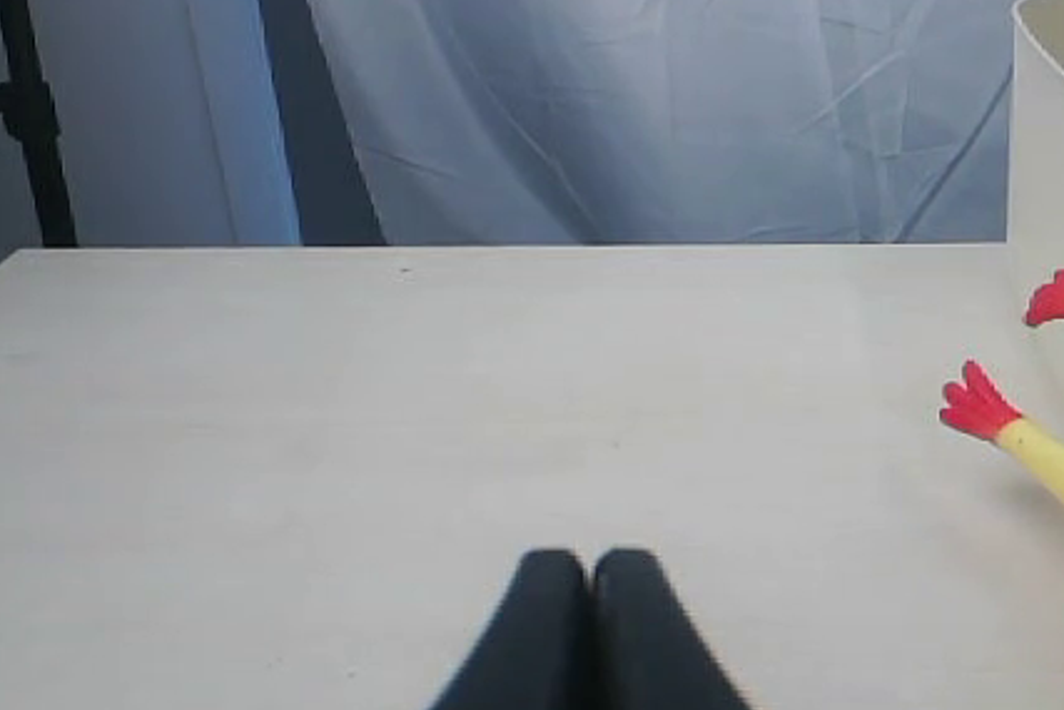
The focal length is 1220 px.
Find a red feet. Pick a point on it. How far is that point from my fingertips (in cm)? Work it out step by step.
Where the fingertips would meet: pixel (598, 633), depth ≈ 12.0 cm
Red feet: pixel (973, 412), depth ≈ 45.1 cm
Forward = object depth − fingertip depth = 45.1 − 12.0 = 33.1 cm
Right of the fingertips ≈ 14.2 cm
Down from the fingertips ≈ 0.7 cm
Total distance = √(forward² + right² + down²) = √(33.1² + 14.2² + 0.7²) = 36.0 cm
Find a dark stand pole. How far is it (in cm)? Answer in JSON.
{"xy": [26, 108], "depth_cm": 80.5}
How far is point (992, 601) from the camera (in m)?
0.419
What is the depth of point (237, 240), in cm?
110.8
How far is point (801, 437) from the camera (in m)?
0.515
